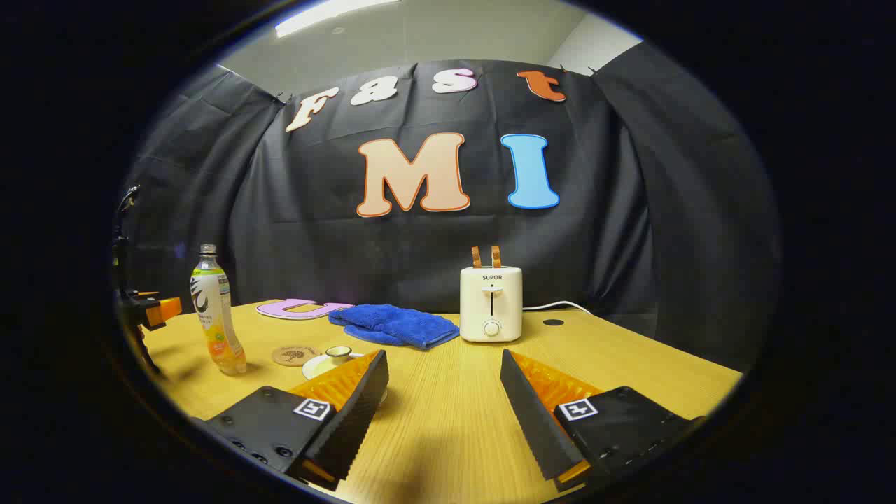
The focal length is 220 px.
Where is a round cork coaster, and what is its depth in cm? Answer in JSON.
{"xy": [290, 355], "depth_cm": 28.1}
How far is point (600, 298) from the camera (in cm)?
63.3
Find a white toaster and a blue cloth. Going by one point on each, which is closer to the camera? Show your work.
White toaster: at (490, 284), depth ≈ 41.4 cm
Blue cloth: at (383, 324), depth ≈ 48.5 cm
Comparison: 41.4 < 48.5
Answer: white toaster
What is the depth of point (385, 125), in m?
0.720
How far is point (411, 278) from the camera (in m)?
0.755
